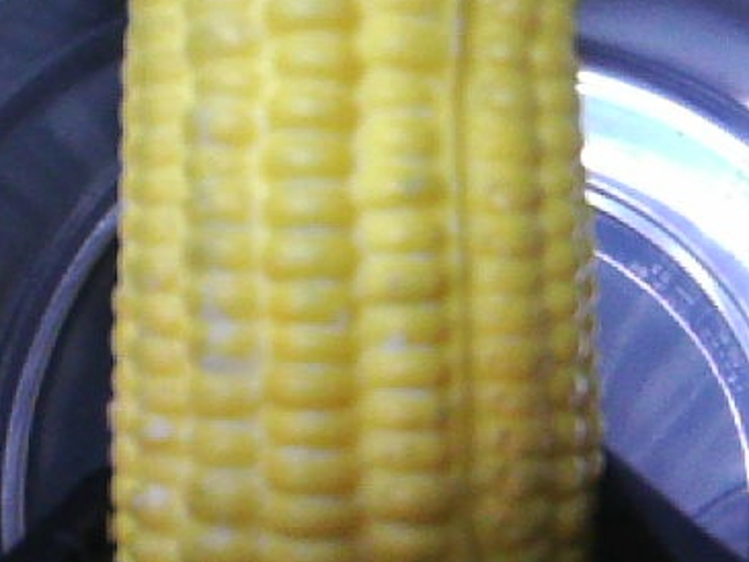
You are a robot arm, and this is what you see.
- in-plane offset from the tool axis to the cob: Left by 0cm, up by 4cm
